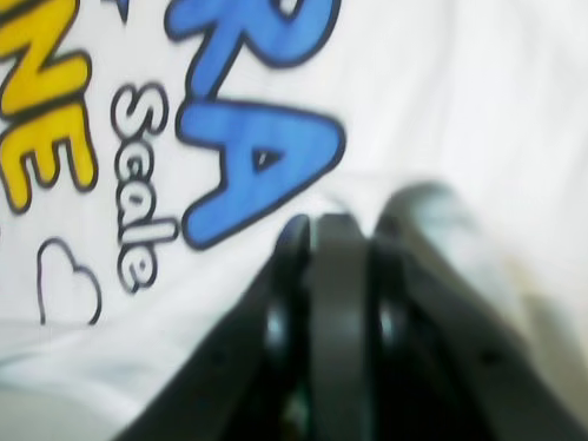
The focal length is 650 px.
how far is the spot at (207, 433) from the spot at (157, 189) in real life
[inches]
7.9
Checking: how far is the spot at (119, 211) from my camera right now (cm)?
27.8
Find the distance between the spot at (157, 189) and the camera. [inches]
10.4
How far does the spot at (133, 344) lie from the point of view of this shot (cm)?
26.7
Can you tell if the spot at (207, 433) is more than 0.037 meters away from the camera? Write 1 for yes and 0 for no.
1
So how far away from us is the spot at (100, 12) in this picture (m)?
0.288
